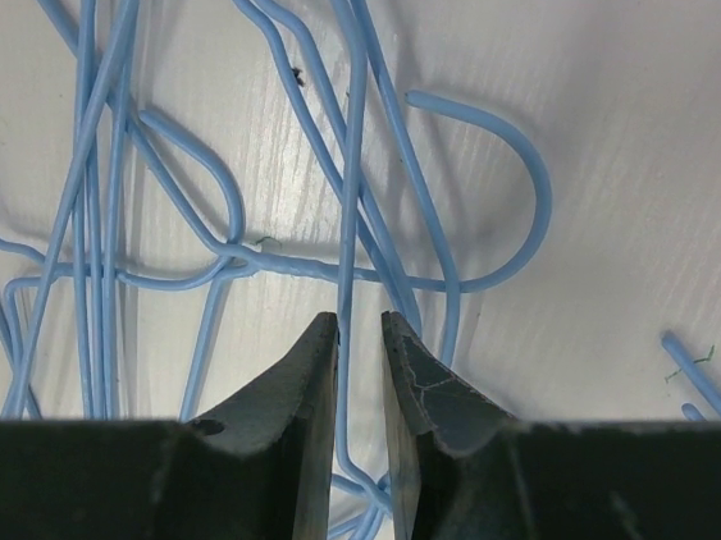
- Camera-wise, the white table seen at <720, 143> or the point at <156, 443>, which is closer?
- The point at <156, 443>.
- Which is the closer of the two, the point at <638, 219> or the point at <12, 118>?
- The point at <638, 219>.
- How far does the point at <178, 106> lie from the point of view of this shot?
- 169 millimetres.
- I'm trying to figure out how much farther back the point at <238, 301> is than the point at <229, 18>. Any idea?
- 38 millimetres.
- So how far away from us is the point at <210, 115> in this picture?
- 168 millimetres.
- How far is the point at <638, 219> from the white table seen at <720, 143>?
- 26 millimetres.
